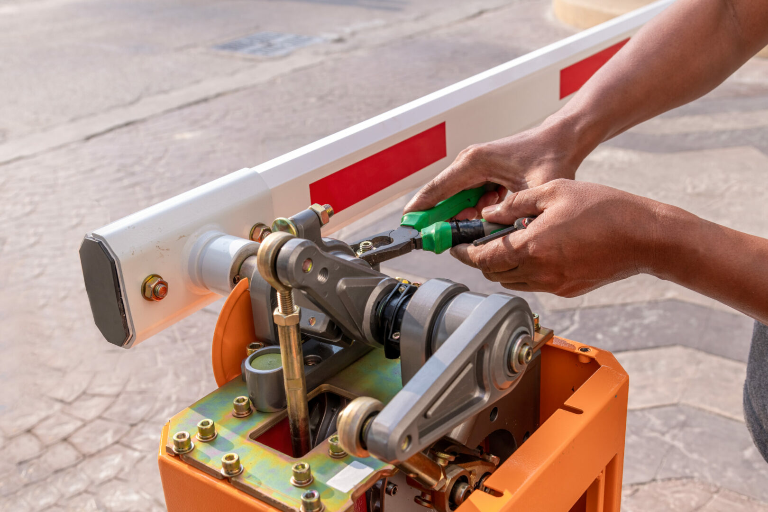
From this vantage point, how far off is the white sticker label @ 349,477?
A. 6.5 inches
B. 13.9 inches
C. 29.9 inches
C

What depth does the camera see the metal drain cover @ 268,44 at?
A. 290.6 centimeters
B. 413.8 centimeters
B

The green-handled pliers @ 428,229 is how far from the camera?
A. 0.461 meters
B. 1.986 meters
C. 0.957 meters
C

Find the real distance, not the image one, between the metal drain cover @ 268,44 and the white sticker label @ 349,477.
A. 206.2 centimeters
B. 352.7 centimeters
B

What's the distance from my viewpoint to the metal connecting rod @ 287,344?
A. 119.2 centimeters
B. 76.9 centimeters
B

